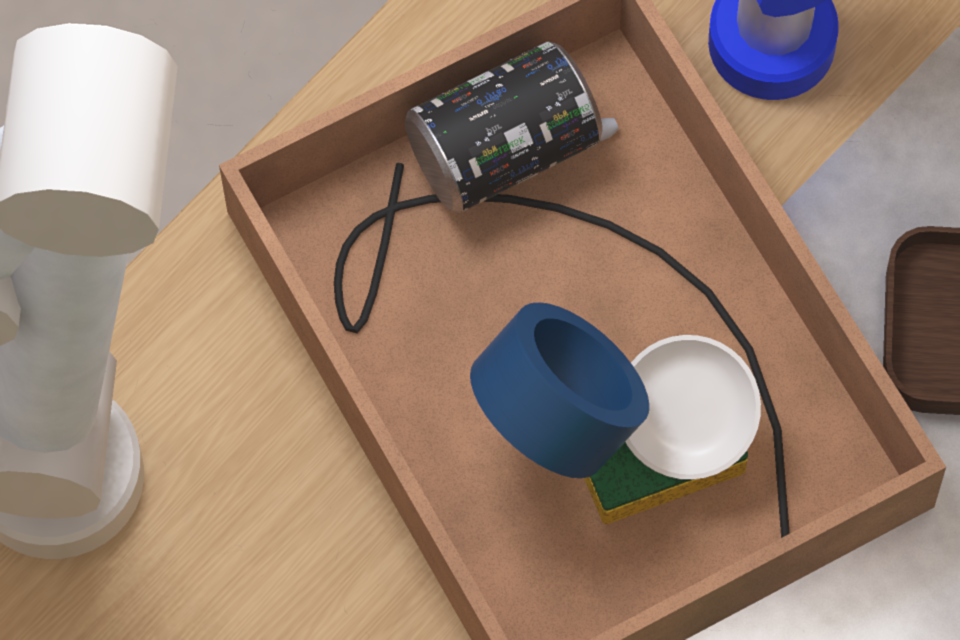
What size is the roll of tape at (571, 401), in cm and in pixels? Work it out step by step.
Actual span ~ 10.1 cm
Opposite edges: (498, 334), (619, 446)
Span in the image = sqrt((619 - 498)**2 + (446 - 334)**2) = 165 px
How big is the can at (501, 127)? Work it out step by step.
Actual span ~ 12.1 cm
Opposite edges: (421, 167), (587, 85)
Span in the image = sqrt((587 - 421)**2 + (167 - 85)**2) = 185 px
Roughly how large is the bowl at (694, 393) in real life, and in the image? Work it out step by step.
Actual span ~ 8.9 cm
Opposite edges: (689, 478), (699, 336)
Span in the image = sqrt((699 - 689)**2 + (478 - 336)**2) = 142 px
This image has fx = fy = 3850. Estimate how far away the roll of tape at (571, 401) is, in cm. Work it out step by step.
Depth = focal length * actual span / span in the image = 3850 * 10.1 / 165 = 235.7 cm
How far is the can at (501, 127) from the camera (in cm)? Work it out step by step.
Depth = focal length * actual span / span in the image = 3850 * 12.1 / 185 = 251.8 cm
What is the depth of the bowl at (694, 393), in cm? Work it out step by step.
Depth = focal length * actual span / span in the image = 3850 * 8.9 / 142 = 241.3 cm
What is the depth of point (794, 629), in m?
2.420
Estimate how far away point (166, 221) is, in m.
3.284
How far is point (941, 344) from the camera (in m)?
2.488
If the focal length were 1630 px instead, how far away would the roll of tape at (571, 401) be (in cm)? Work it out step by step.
Depth = focal length * actual span / span in the image = 1630 * 10.1 / 165 = 99.8 cm
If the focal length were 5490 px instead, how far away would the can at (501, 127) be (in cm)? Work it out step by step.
Depth = focal length * actual span / span in the image = 5490 * 12.1 / 185 = 359.1 cm
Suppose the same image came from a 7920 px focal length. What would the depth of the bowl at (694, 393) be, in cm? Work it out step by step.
Depth = focal length * actual span / span in the image = 7920 * 8.9 / 142 = 496.4 cm
